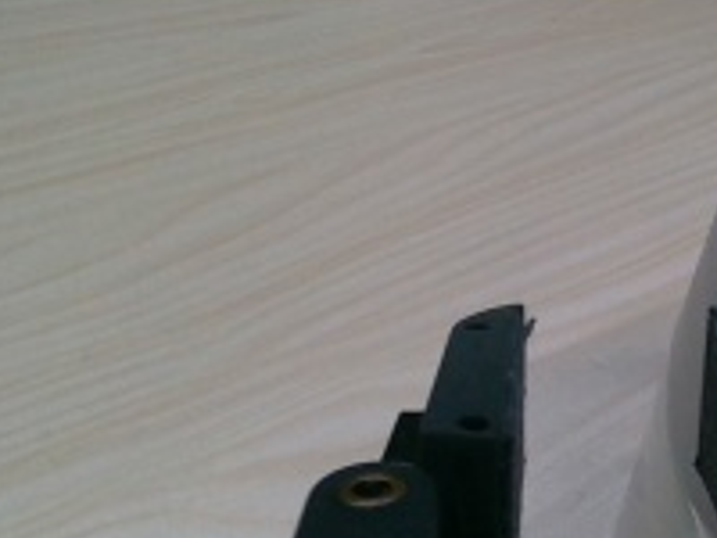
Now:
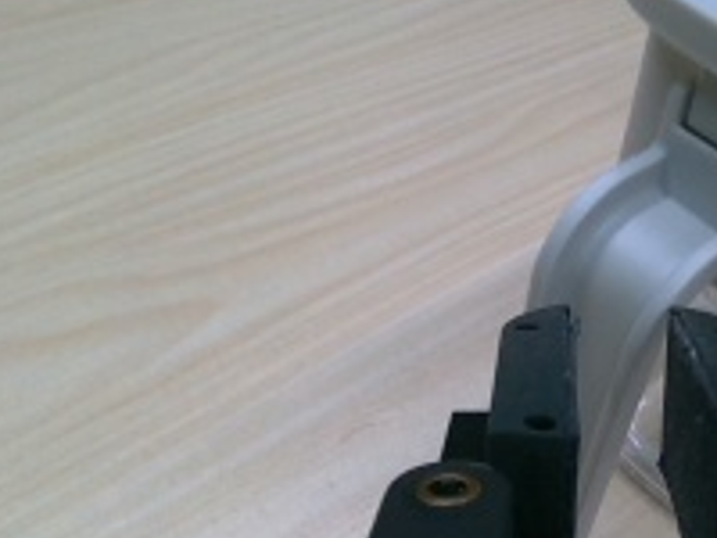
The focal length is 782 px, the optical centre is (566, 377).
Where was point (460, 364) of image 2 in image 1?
out of view
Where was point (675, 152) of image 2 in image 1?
moved
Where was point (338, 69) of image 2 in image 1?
[570, 166]
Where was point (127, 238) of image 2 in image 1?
[400, 345]
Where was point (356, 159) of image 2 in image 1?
[601, 268]
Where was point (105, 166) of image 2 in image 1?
[371, 266]
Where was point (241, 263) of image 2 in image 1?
hidden
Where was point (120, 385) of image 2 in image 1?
hidden
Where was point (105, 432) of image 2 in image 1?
out of view
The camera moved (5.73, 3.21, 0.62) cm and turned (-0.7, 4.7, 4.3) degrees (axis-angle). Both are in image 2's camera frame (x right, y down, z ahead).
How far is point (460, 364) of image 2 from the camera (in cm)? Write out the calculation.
Same point in image 1: out of view, so can't triangulate
Depth by eye ≈ 20.9 cm
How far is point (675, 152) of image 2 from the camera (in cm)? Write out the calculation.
Same point in image 1: it moved, so can't triangulate
Depth by eye ≈ 10.6 cm
